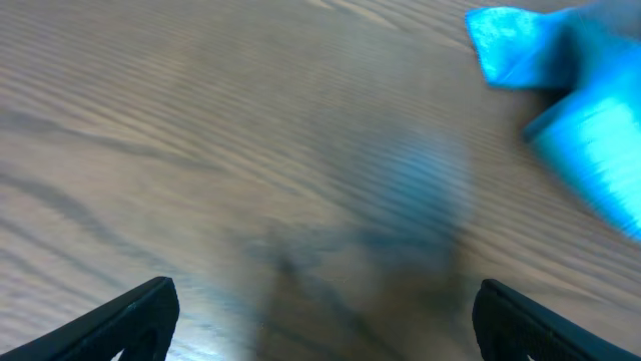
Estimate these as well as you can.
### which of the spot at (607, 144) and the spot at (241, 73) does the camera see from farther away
The spot at (241, 73).

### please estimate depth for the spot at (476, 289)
19.5 cm.

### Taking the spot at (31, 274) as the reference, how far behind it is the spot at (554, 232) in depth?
3.7 cm.

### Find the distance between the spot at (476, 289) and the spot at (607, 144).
11.9 cm.

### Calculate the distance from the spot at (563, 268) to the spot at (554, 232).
2.4 cm.

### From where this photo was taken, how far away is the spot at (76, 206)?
19.6 cm.

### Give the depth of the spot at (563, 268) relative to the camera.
20.5 cm.

